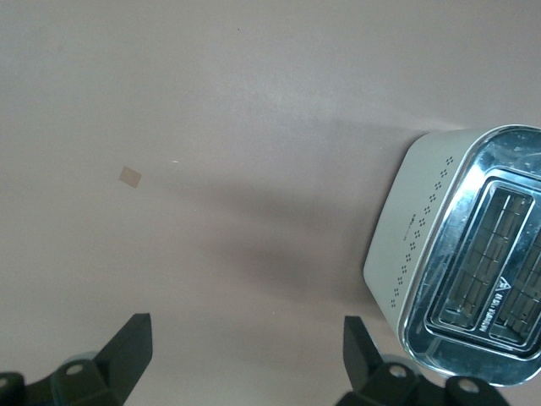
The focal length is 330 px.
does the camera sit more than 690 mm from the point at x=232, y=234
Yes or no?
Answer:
No
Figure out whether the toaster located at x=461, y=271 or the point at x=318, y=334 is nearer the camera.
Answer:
toaster located at x=461, y=271
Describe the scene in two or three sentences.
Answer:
A white toaster with a shiny metal top and two slots sits at the right on a plain, pale surface. A small tan square lies on the left, and soft shadows fall across the middle. Two dark gripper fingers reach in from the bottom edge.
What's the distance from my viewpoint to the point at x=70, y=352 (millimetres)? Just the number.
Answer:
545
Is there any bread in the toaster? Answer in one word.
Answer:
No
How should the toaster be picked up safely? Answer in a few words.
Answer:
When cool, by its outer sides.
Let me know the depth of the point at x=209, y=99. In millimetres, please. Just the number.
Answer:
462
